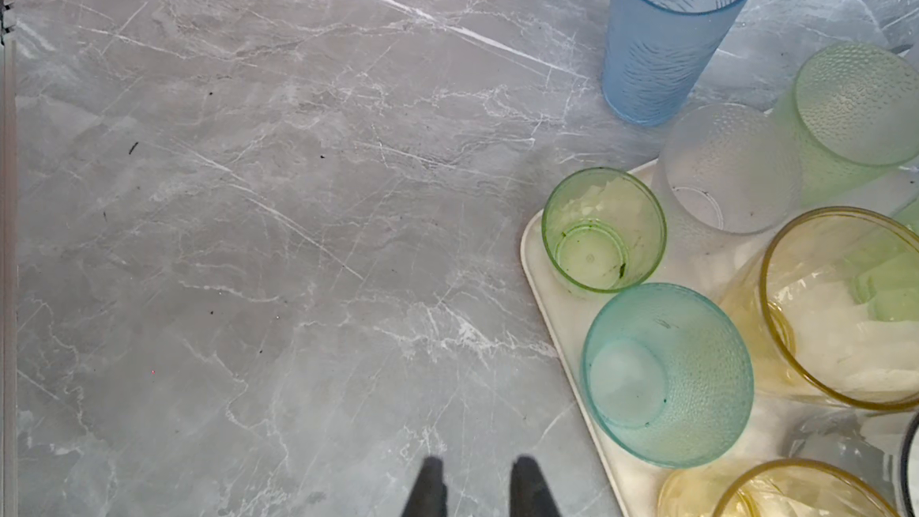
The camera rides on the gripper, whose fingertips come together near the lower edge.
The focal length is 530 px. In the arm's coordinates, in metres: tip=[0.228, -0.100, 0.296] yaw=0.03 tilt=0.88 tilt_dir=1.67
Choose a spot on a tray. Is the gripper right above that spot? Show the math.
Tray: at (569, 311)
Going straight down, the gripper lands at: (511, 449)
Gap right in the picture ≈ 0.044 m
Gap up in the picture ≈ 0.083 m
Picture right, in the arm's axes = (cos(yaw), sin(yaw)) = (cos(0.03), sin(0.03)) = (1.000, 0.030)
Picture up, in the arm's axes = (-sin(yaw), cos(yaw)) = (-0.030, 1.000)
Move = gap right × picture right + gap up × picture up = 0.044 × (1.000, 0.030) + 0.083 × (-0.030, 1.000) = (0.042, 0.084) m
Target = tip + move = (0.228, -0.100) + (0.042, 0.084) = (0.270, -0.016) m
Distance to move = √(0.042² + 0.084²) = 0.094 m
Lined up (within 0.02 m)? 0.094 ≥ 0.02, so no
